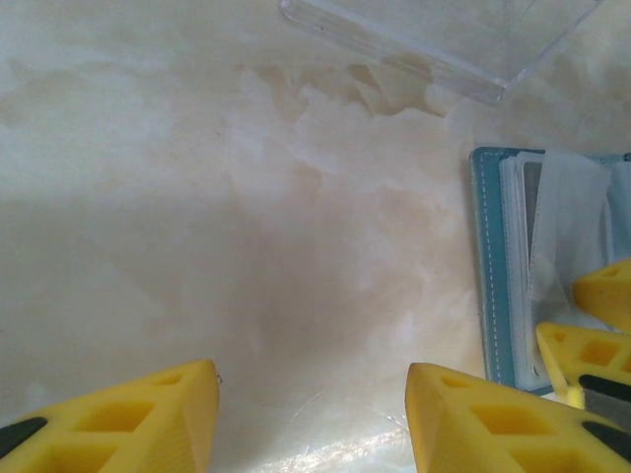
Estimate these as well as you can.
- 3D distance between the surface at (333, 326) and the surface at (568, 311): 4in
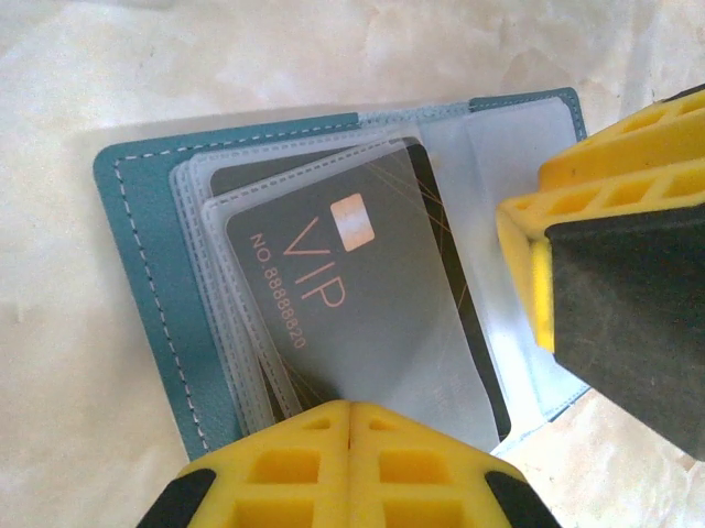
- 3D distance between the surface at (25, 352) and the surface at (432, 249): 3in
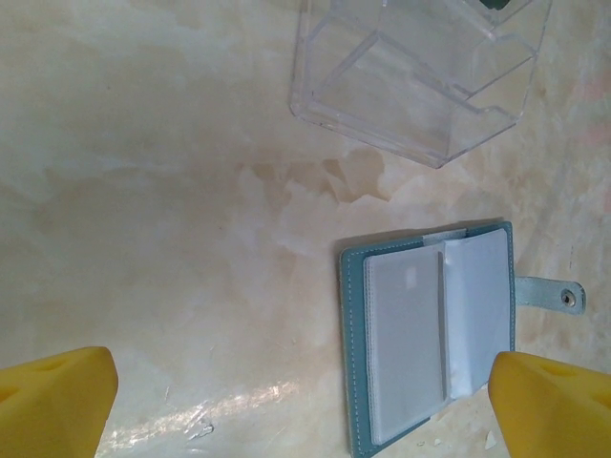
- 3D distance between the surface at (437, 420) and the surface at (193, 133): 8in
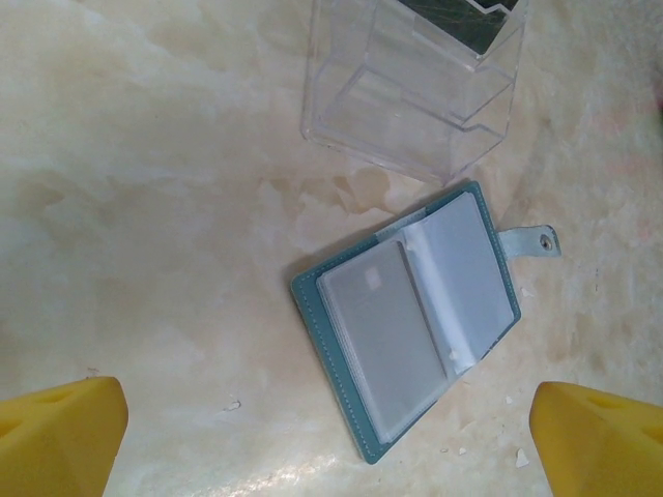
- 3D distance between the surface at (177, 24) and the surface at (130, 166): 3in
